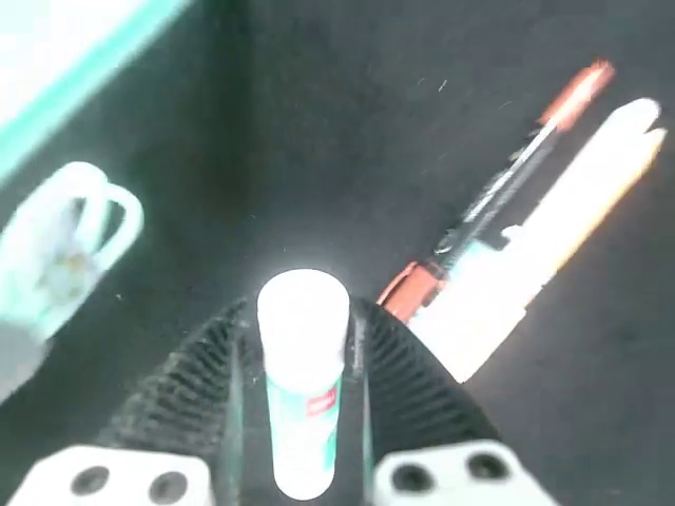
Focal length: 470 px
Prompt: please estimate depth for the spot at (387, 381)
Reply in plain English.
Response: 10.1 centimeters.

Prompt: What's the straight distance from the spot at (555, 98) over to the spot at (146, 54)? Reply in plain English.
Response: Best guess: 15.9 centimeters.

Prompt: Looking at this photo, what's the depth of the spot at (460, 272)? Reply in plain English.
Response: Around 21.0 centimeters.

Prompt: What is the depth value of the spot at (213, 354)? Reply in plain English.
Response: It's 10.6 centimeters away.

Prompt: Say the depth of the spot at (561, 161). Reply in plain English.
Response: 19.6 centimeters from the camera.

